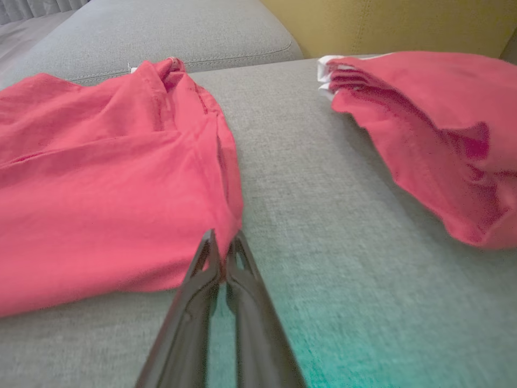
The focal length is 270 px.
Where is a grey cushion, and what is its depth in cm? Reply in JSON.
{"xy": [222, 34], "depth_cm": 44.0}
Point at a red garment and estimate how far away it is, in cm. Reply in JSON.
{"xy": [74, 220], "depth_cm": 12.1}
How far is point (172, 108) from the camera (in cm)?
19.3
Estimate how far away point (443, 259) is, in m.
0.11
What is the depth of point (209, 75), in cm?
26.5
